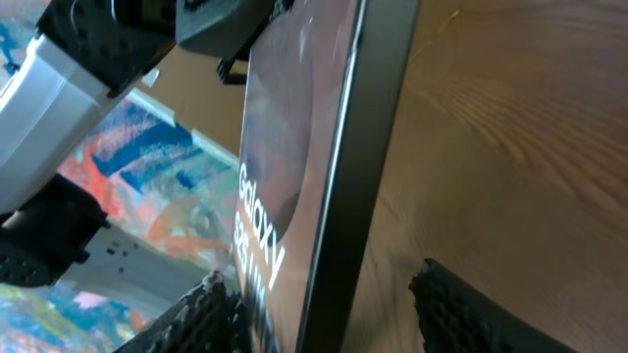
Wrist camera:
[request] Which one is closer to the lens, the surface at <430, 170> or the surface at <274, 120>, in this image?
[reply] surface at <274, 120>
[request] Can you tell how far the surface at <130, 183> is from the camera? [meters]
[reply] 0.941
[request] Relative to the camera, is the surface at <550, 259> farther off than the surface at <576, 37>? Return a boolean.
[reply] False
